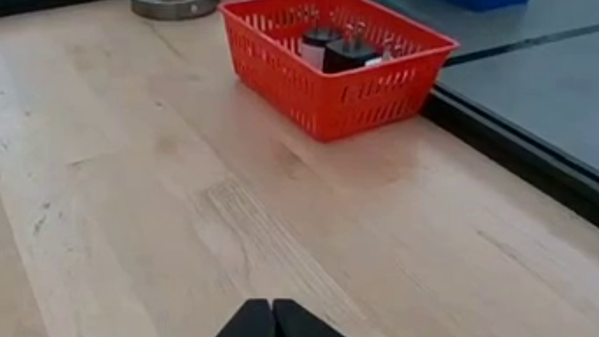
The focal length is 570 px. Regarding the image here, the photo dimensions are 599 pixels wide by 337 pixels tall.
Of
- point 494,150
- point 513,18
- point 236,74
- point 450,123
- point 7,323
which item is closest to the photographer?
point 7,323

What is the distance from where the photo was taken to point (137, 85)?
461 mm

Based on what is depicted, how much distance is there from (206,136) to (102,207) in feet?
0.34

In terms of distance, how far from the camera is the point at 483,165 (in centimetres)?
39.4

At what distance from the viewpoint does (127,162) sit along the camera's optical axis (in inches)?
14.52

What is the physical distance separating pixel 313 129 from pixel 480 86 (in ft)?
7.15

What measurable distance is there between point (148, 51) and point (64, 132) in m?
0.15

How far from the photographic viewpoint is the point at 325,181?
14.43 inches

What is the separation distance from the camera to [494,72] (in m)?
2.56

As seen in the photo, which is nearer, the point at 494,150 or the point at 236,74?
the point at 494,150

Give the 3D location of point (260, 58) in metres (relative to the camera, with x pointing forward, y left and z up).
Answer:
(0.426, 0.030, 0.080)

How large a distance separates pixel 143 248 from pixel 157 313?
49 millimetres

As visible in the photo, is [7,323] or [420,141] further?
[420,141]

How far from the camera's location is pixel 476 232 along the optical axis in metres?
0.34

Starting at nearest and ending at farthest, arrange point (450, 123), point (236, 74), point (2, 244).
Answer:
point (2, 244), point (450, 123), point (236, 74)

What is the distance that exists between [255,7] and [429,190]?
0.21 m

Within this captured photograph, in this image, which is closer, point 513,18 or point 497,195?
point 497,195

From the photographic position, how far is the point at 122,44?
52.7 cm

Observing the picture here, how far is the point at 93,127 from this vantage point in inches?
15.83

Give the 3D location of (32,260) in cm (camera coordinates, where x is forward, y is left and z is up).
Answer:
(28.5, 14.3, -4.9)

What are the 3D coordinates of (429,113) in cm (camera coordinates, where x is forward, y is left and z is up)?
(43.9, -9.2, 3.9)

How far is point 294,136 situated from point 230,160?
0.179 ft

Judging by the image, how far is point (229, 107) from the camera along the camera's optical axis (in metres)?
0.44
